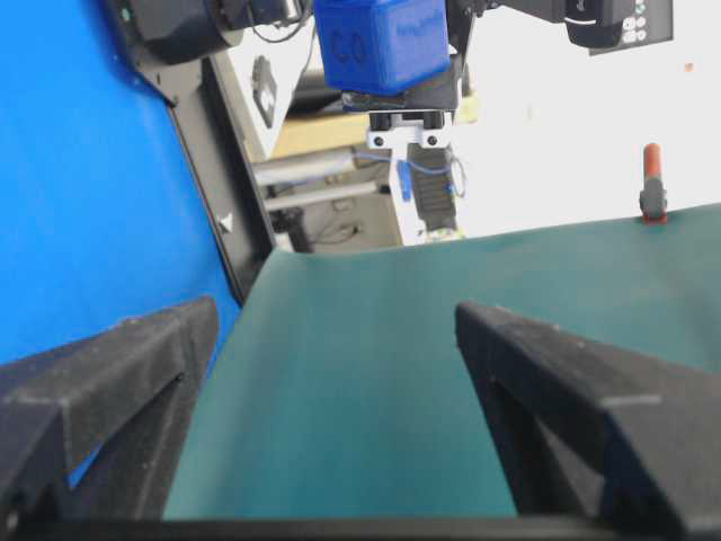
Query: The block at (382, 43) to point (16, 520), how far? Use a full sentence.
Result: Point (16, 520) lies at a distance from the block at (382, 43) of about 24cm.
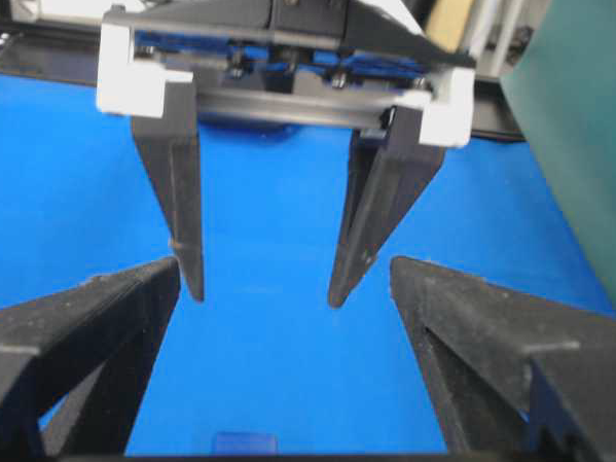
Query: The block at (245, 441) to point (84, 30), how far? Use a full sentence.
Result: Point (84, 30) lies at a distance from the block at (245, 441) of about 64cm.
